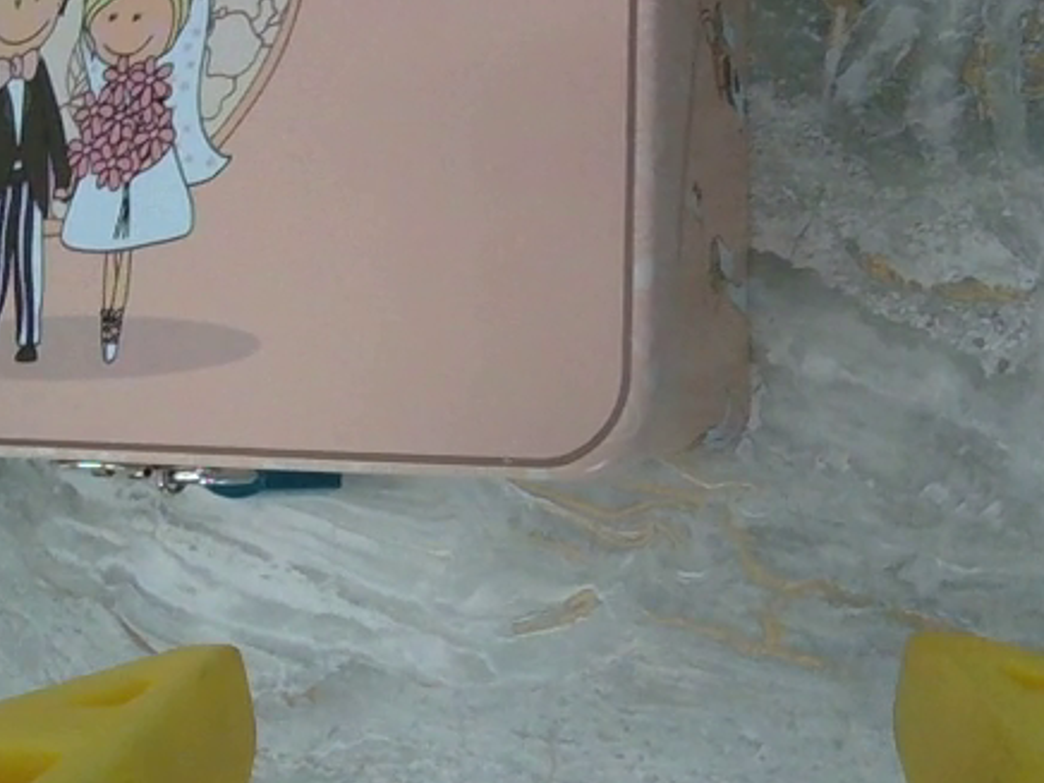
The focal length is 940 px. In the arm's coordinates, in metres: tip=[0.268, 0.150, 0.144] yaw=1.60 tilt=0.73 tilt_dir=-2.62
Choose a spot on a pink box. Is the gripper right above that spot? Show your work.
Pink box: pixel (269, 108)
Going straight down, the gripper lands at: (795, 574)
Gap right in the image ~ -0.077 m
Gap up in the image ~ 0.089 m
Image right, in the arm's axes = (cos(yaw), sin(yaw)) = (cos(1.60), sin(1.60)) = (-0.029, 1.000)
Image up, in the arm's axes = (-sin(yaw), cos(yaw)) = (-1.000, -0.029)
Move = gap right * image right + gap up * image up = -0.077 * (-0.029, 1.000) + 0.089 * (-1.000, -0.029) = (-0.087, -0.080) m
Goal = tip + move = (0.268, 0.150) + (-0.087, -0.080) = (0.181, 0.070) m
Distance to move = sqrt((-0.087)**2 + (-0.080)**2) = 0.118 m
Lined up (within 0.02 m)? 0.118 >= 0.02, so no
